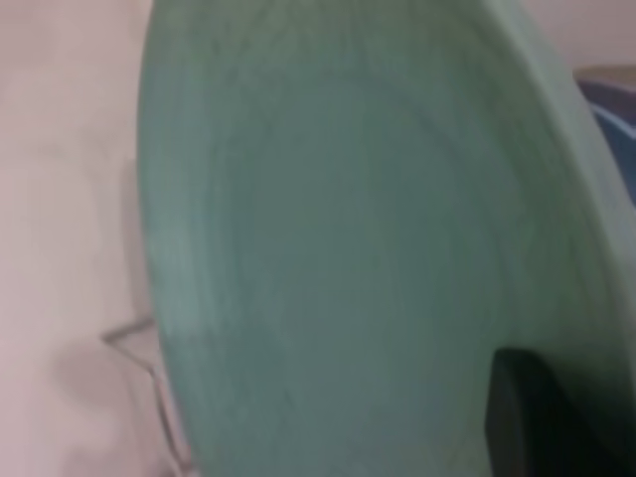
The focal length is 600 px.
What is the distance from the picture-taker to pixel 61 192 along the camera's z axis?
1.105 feet

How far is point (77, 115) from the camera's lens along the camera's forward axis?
347mm

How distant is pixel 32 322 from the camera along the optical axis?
321 millimetres

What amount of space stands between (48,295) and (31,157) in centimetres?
7.6

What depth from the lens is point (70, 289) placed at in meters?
0.331

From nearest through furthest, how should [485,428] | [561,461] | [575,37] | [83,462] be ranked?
[561,461] < [485,428] < [83,462] < [575,37]

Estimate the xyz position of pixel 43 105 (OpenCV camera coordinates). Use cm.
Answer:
(-15.0, -7.7, 34.0)

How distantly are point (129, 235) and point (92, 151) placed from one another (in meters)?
0.052

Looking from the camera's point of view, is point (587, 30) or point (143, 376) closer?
point (143, 376)

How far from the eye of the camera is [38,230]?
329 millimetres

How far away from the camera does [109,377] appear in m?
0.333

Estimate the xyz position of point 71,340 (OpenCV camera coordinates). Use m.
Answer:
(-0.130, 0.052, 0.328)

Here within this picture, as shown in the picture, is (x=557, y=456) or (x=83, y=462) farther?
(x=83, y=462)

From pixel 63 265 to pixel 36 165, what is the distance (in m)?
0.057

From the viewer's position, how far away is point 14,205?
326 millimetres

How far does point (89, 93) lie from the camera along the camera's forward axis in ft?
1.154

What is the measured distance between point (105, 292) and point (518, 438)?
11.18 inches
